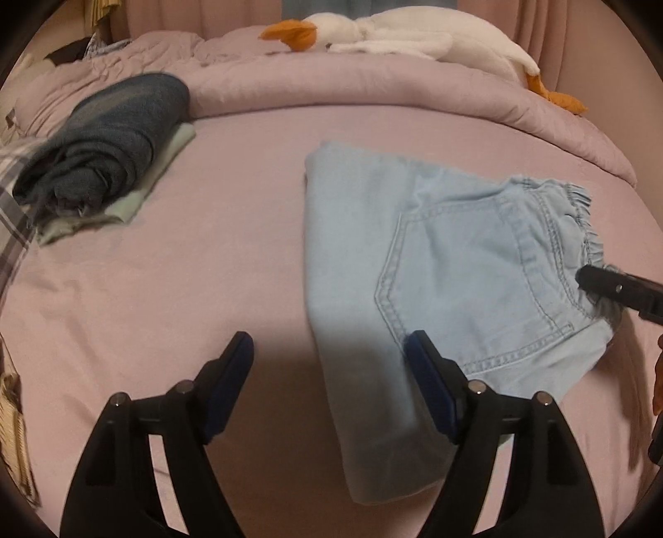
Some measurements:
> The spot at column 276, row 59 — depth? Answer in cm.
28.8
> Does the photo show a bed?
yep
